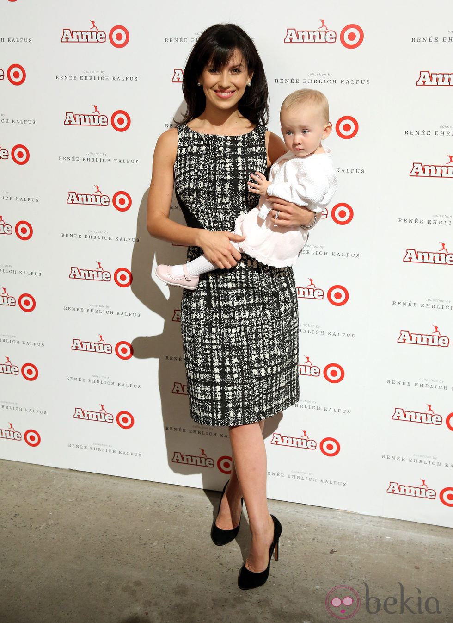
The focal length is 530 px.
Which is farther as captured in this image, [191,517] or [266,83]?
[191,517]

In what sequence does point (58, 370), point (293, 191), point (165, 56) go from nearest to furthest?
point (293, 191)
point (165, 56)
point (58, 370)

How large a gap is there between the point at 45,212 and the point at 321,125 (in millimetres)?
1403

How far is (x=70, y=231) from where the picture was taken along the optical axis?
8.05ft

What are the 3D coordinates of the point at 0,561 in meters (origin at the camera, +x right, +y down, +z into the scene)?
(-0.91, 1.00, 2.14)

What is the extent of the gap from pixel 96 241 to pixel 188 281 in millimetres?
756

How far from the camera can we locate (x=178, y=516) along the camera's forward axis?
2436 mm

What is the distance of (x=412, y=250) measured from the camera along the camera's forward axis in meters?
2.12

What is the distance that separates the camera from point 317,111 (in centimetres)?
161

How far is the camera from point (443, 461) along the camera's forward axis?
7.63 feet

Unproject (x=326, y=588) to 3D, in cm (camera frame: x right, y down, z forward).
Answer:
(38, 105, 202)

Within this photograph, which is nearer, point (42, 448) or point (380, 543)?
point (380, 543)

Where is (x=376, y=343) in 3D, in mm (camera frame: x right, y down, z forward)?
(633, 134, 2260)

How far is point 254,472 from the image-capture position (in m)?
1.99

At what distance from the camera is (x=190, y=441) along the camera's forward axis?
259cm

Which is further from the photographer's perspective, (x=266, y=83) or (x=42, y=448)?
(x=42, y=448)

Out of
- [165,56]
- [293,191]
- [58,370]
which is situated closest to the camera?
[293,191]

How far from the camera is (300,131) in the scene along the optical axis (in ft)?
5.38

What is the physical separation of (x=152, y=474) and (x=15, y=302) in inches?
43.1

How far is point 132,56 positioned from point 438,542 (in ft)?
7.92

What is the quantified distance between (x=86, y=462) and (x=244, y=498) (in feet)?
3.57

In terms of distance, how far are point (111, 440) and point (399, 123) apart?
1962mm

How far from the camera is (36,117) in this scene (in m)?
2.36
